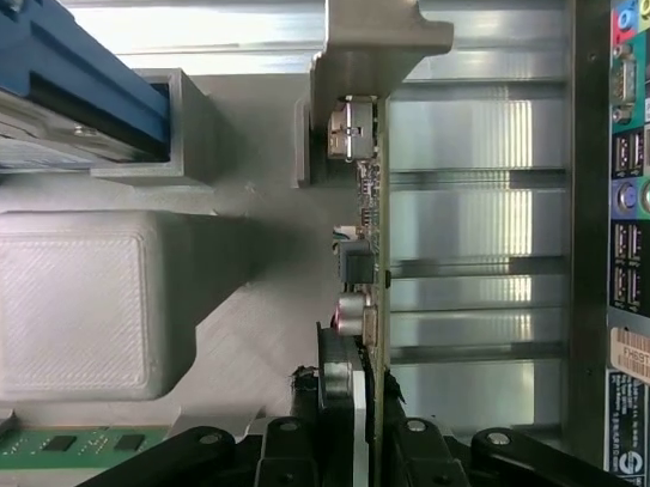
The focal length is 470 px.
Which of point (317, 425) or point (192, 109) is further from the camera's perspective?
point (192, 109)

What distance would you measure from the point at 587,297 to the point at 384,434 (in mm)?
129

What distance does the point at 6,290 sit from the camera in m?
0.066

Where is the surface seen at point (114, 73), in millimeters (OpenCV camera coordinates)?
(-56, -45, 124)

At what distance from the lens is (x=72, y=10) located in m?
0.207

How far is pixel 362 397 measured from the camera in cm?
11.9

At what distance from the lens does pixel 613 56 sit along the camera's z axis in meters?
0.190

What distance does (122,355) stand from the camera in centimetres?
6.7

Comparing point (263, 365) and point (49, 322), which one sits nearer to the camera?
point (49, 322)

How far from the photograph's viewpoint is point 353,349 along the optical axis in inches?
5.18

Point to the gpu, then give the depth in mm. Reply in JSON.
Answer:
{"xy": [378, 231], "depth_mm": 122}

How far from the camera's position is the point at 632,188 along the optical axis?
0.601 ft

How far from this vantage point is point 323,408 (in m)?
0.119

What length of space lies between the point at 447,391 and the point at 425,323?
34mm

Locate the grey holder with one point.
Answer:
[376, 50]

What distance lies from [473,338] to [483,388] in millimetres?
24

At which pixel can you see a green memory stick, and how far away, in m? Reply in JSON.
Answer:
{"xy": [59, 444], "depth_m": 0.195}

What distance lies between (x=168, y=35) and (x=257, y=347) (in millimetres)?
144

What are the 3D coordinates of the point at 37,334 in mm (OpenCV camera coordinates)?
(-41, 13, 66)

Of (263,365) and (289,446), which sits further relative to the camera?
(263,365)
